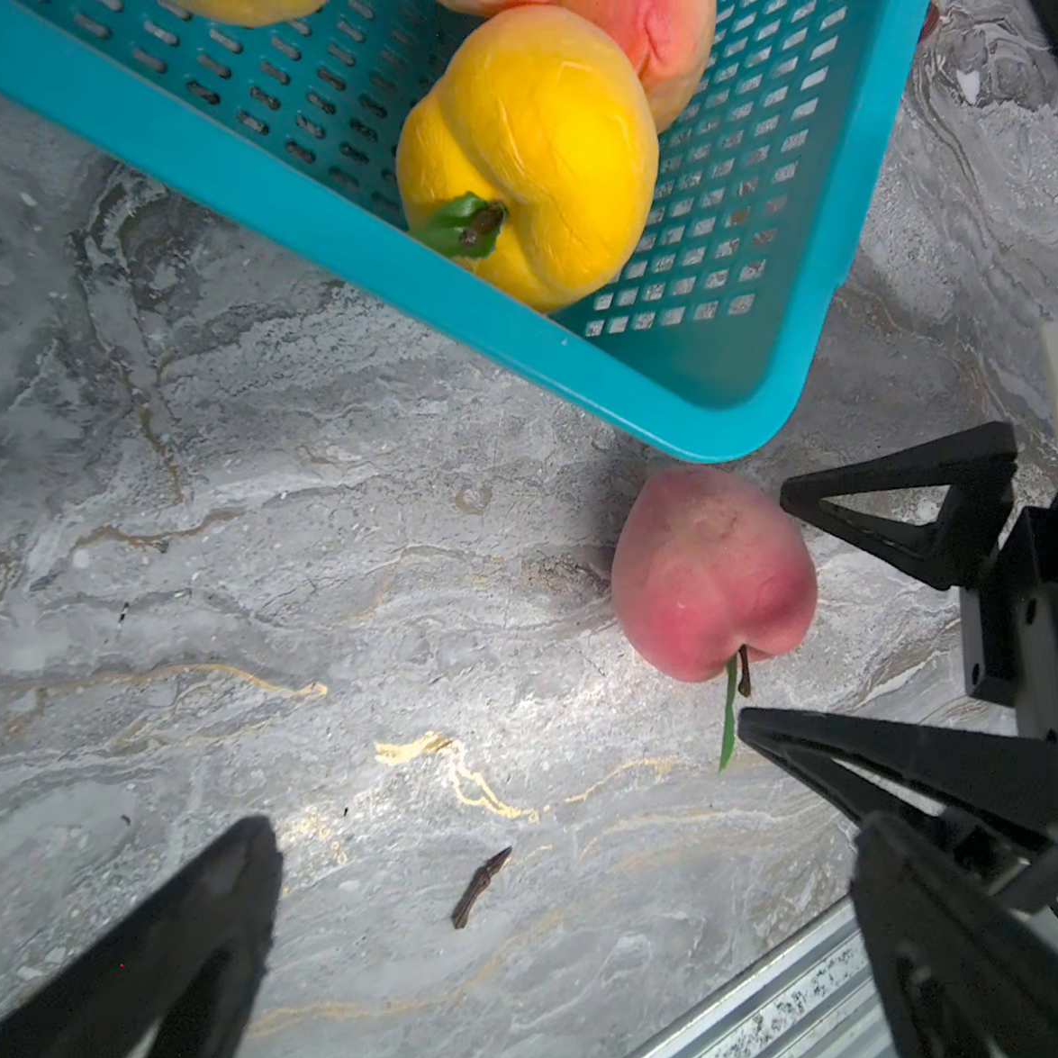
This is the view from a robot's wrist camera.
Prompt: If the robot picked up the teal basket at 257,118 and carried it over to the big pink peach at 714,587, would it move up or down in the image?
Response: down

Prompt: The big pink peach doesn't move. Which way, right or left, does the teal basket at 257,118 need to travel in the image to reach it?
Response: right

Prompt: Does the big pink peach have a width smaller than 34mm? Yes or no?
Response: no

